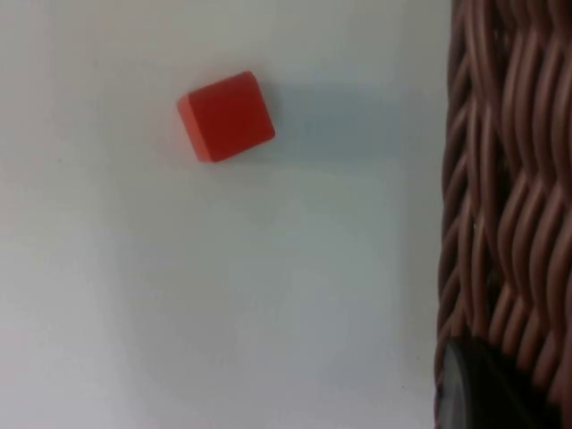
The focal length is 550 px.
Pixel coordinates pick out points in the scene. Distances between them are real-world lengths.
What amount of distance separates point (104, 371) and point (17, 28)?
0.477 feet

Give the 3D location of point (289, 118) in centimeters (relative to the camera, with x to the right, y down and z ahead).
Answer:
(0.0, -5.0, 25.9)

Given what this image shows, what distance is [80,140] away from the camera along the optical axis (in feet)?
0.748

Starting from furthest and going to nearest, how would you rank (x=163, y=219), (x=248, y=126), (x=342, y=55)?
(x=342, y=55)
(x=163, y=219)
(x=248, y=126)

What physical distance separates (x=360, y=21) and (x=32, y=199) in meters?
0.170

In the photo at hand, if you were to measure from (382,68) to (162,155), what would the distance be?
0.117 m

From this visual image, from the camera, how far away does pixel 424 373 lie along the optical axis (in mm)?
303

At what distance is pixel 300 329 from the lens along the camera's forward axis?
27.3 centimetres

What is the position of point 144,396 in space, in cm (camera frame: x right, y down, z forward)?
(-6.5, 7.7, 24.9)

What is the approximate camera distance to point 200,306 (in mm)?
253

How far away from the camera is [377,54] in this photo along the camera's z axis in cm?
27.2

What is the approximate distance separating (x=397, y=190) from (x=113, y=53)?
0.150 meters

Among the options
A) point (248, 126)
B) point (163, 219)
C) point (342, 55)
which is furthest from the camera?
point (342, 55)

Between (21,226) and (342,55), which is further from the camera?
(342,55)

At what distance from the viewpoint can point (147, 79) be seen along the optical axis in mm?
235

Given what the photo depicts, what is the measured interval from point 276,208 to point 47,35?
0.120m

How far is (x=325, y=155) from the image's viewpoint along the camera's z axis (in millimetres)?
268

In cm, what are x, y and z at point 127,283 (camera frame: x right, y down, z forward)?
(-7.1, 2.6, 24.1)

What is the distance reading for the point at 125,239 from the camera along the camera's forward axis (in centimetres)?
23.8

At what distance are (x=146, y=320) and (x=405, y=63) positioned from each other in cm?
17.7

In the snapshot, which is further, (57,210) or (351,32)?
(351,32)

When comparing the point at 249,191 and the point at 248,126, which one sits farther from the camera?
the point at 249,191

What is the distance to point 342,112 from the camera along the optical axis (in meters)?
0.269
